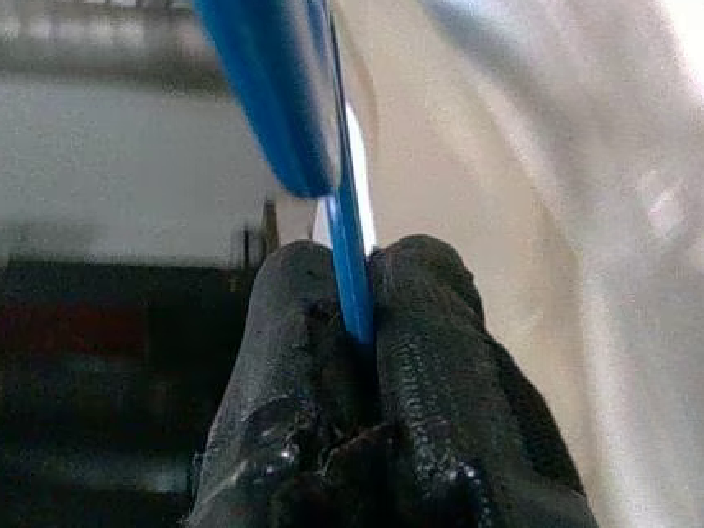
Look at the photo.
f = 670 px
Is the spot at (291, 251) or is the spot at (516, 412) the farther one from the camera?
spot at (291, 251)
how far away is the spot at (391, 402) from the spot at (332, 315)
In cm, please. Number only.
1.3
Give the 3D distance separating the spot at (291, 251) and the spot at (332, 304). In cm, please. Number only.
1.4
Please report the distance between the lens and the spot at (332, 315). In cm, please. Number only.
7.5
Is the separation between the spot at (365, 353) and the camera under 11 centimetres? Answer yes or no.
yes
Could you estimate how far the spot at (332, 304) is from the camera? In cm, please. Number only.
7.6
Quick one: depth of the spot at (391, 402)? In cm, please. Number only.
6.6
